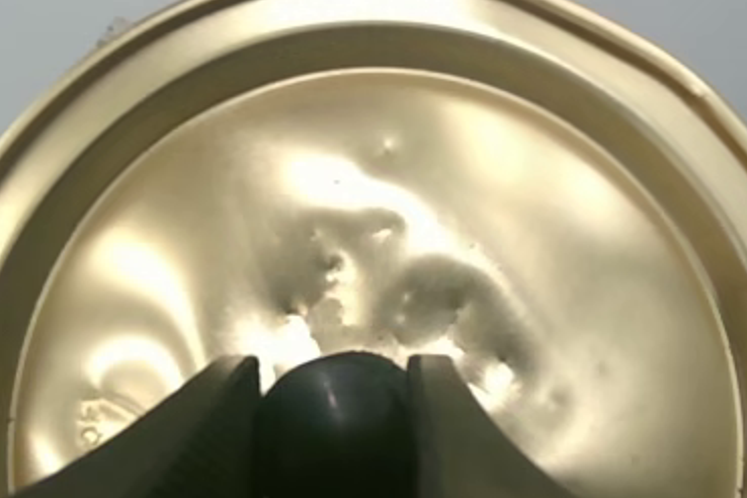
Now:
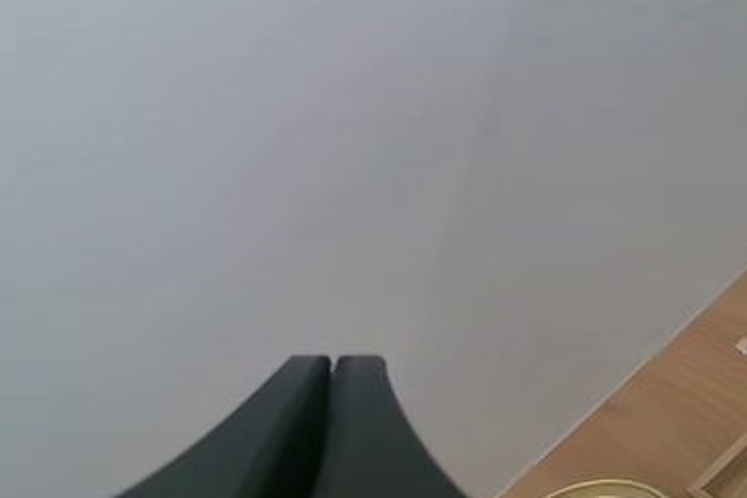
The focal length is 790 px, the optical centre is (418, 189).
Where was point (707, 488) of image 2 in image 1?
out of view
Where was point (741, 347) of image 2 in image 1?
out of view
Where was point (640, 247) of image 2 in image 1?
out of view
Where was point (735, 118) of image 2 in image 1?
out of view
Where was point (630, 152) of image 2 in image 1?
out of view
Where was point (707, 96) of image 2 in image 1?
out of view
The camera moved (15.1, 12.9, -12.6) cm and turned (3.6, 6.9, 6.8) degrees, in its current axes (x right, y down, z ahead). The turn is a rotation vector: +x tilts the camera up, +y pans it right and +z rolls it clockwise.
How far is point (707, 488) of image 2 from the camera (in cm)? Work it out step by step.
Match in image 1: out of view, so can't triangulate
Depth by eye ≈ 52.8 cm
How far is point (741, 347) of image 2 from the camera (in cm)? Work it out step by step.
Match in image 1: out of view, so can't triangulate
Depth by eye ≈ 63.9 cm
